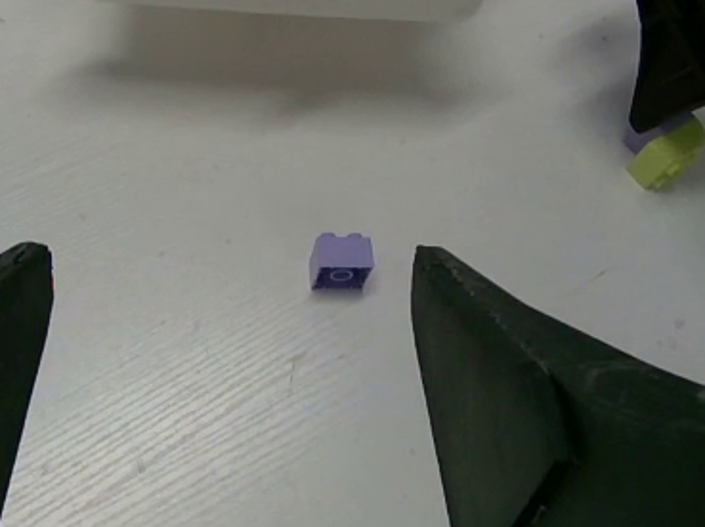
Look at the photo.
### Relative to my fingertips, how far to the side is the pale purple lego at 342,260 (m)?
right: 0.054

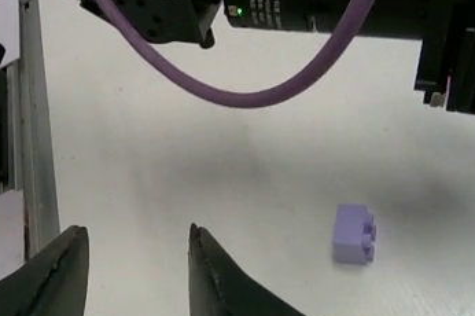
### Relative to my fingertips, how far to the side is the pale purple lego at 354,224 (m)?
right: 0.138

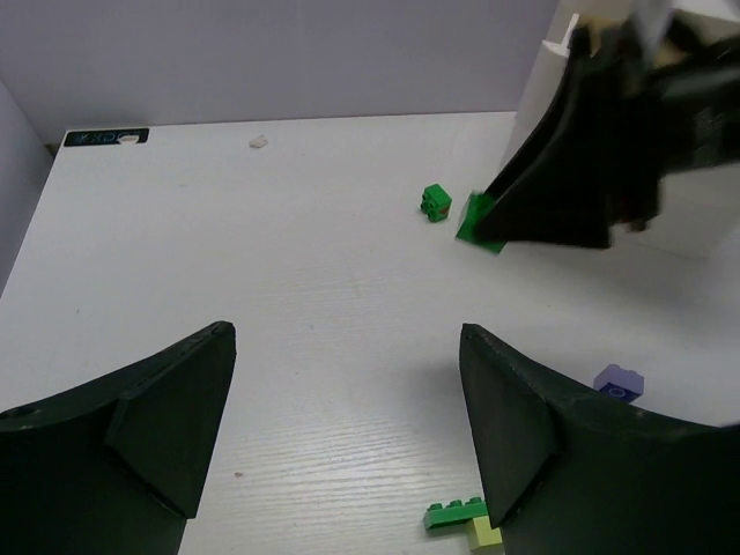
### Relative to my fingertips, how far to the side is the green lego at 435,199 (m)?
right: 0.091

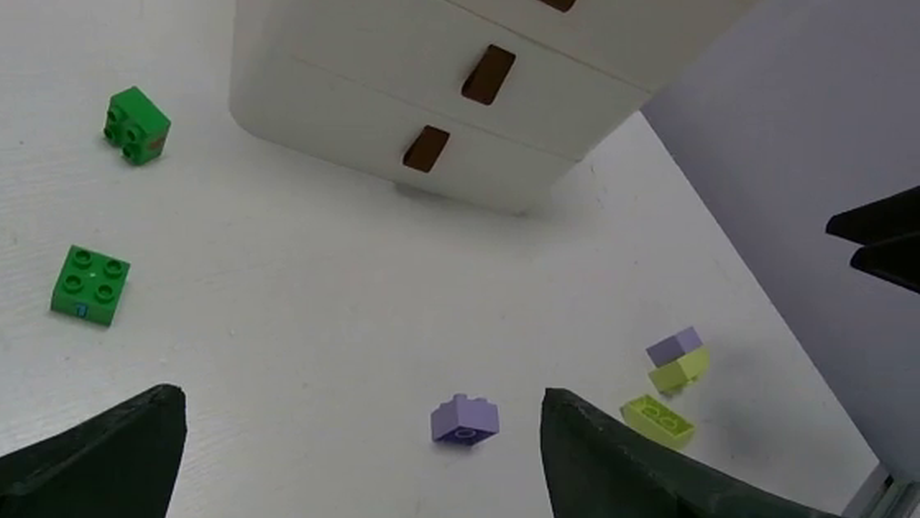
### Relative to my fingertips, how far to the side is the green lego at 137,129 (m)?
left: 0.143

